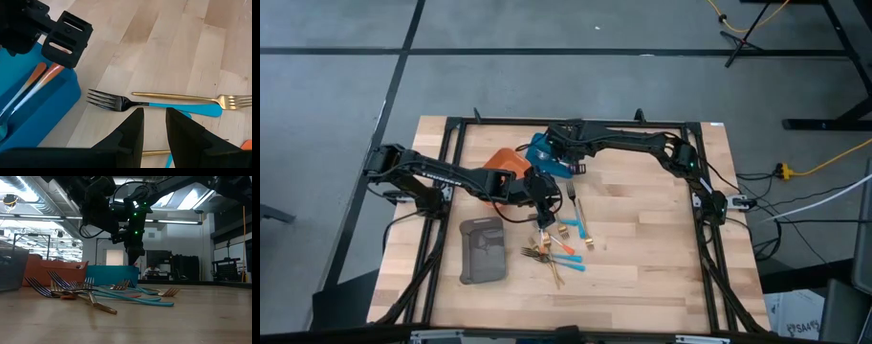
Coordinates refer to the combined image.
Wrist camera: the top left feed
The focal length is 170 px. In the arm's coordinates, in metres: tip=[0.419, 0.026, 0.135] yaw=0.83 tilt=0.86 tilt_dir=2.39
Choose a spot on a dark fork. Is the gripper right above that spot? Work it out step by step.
Dark fork: at (107, 100)
Spot straight below the gripper: (144, 148)
Offset right in the picture ≈ -0.057 m
Offset up in the picture ≈ 0.070 m
Picture right, in the arm's axes = (cos(yaw), sin(yaw)) = (cos(0.83), sin(0.83)) = (0.675, 0.738)
Picture up, in the arm's axes = (-sin(yaw), cos(yaw)) = (-0.738, 0.675)
Move = offset right × picture right + offset up × picture up = -0.057 × (0.675, 0.738) + 0.070 × (-0.738, 0.675) = (-0.090, 0.005) m
New position = tip + move = (0.419, 0.026) + (-0.090, 0.005) = (0.329, 0.031) m
Distance to move = √((-0.090)² + 0.005²) = 0.090 m
Lined up (within 0.02 m)? 0.090 ≥ 0.02, so no
